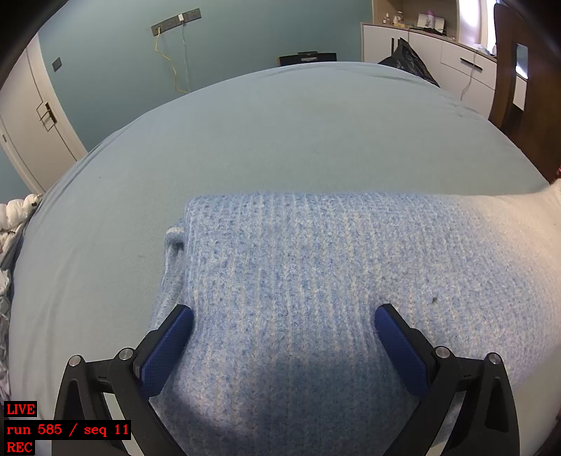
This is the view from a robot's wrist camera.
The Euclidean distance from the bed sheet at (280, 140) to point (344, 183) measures one hundred thirteen millimetres.
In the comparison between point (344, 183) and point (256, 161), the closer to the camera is point (344, 183).
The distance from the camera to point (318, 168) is two hundred twenty millimetres.
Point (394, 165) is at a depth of two hundred twelve millimetres.
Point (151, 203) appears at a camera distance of two hundred thirty-four millimetres.
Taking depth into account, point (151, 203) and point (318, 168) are two hundred six millimetres apart.
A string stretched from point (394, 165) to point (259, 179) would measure one hundred fifty-two millimetres.
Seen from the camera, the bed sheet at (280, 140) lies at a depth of two hundred fifty-nine millimetres.
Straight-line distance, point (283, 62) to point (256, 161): one thousand four hundred ninety-three millimetres.
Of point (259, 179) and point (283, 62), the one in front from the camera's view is point (259, 179).
